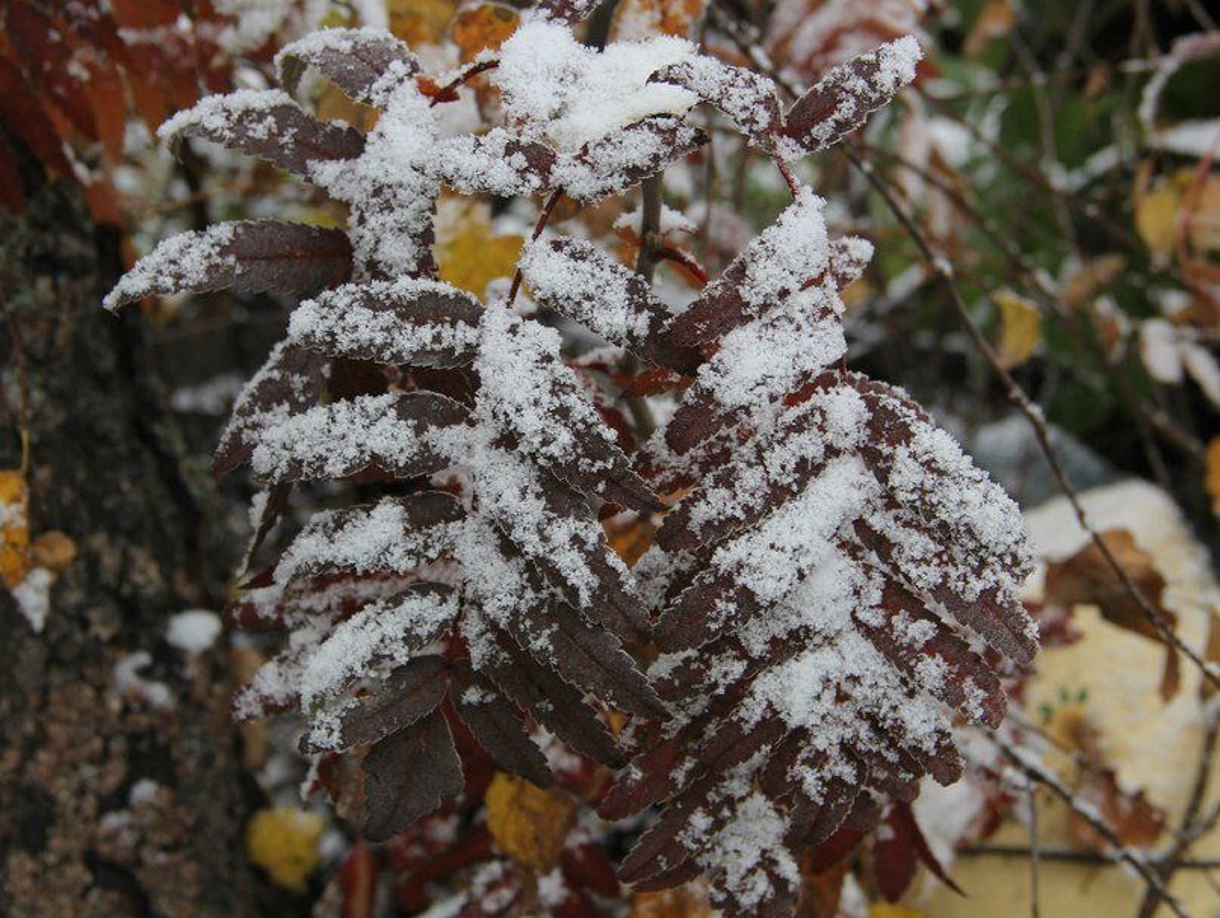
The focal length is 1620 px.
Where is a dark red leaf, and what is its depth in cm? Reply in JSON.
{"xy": [408, 776], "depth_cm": 33.9}
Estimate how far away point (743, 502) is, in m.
0.324
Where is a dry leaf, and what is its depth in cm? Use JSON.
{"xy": [1114, 593], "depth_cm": 48.5}
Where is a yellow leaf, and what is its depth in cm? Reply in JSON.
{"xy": [472, 245], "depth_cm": 43.3}
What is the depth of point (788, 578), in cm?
32.2
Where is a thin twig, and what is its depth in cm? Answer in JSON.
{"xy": [534, 236], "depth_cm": 33.7}
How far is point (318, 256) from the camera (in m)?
0.350
